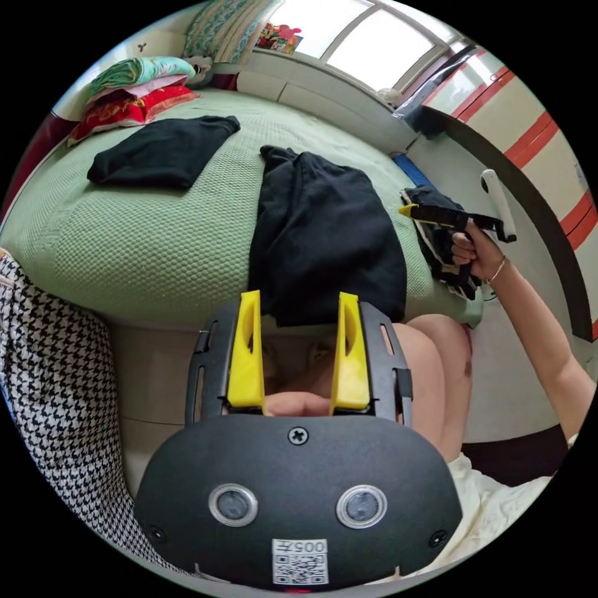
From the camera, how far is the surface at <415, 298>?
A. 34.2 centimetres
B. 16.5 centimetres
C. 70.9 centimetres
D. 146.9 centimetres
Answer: A
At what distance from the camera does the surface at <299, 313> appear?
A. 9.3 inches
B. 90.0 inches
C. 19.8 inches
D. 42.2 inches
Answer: A
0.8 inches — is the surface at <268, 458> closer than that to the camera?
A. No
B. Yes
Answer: A
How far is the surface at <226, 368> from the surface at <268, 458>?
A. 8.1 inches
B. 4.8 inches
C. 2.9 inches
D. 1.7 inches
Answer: D
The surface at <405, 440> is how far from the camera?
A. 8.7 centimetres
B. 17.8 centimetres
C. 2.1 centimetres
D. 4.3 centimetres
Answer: D
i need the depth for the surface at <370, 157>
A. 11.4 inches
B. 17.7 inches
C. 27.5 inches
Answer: C
